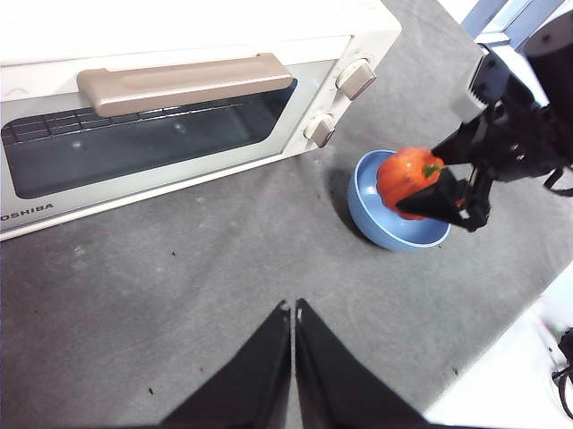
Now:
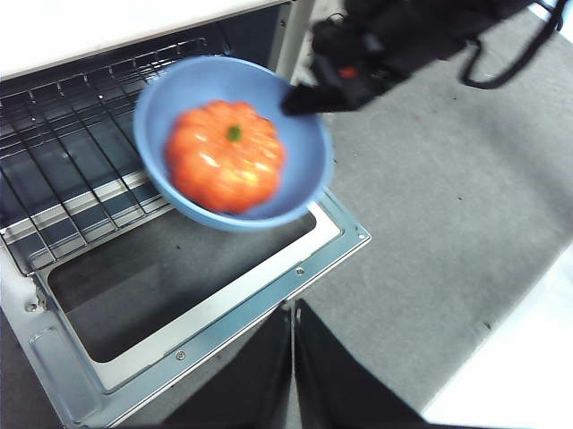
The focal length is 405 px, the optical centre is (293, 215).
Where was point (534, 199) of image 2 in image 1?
[503, 258]
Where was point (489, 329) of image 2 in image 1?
[456, 375]
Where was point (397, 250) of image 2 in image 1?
[380, 287]
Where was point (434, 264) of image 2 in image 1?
[412, 306]
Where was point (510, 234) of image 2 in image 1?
[481, 287]
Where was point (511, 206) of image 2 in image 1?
[484, 261]
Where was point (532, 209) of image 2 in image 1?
[501, 267]
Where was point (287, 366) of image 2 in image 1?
on the gripper
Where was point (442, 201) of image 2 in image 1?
hidden
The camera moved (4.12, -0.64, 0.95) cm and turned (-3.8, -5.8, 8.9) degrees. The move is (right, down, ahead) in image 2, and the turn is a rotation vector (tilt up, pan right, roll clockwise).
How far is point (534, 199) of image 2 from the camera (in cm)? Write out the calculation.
Same point in image 1: (503, 258)
Lens distortion: small
Corrected for the turn = (503, 258) rotated by (3.8, 5.8, -8.9) degrees = (560, 195)
Shift in x = 560 − 534 = 26 px
Pixels from centre = 560 − 293 = 267 px
Depth = (focal length × move right − pixels from centre × move ahead) ÷ shift = (405 × 4.12 − 267 × 0.95) ÷ 26 = (1668.6 − 253.65) ÷ 26 = 1414.95 ÷ 26 = 54.4 cm
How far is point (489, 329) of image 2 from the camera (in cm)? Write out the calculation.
Same point in image 1: (456, 375)
Lens distortion: small
Corrected for the turn = (456, 375) rotated by (3.8, 5.8, -8.9) degrees = (523, 321)
Shift in x = 523 − 489 = 34 px
Pixels from centre = 523 − 293 = 230 px
Depth = (focal length × move right − pixels from centre × move ahead) ÷ shift = (405 × 4.12 − 230 × 0.95) ÷ 34 = (1668.6 − 218.5) ÷ 34 = 1450.1 ÷ 34 = 42.6 cm
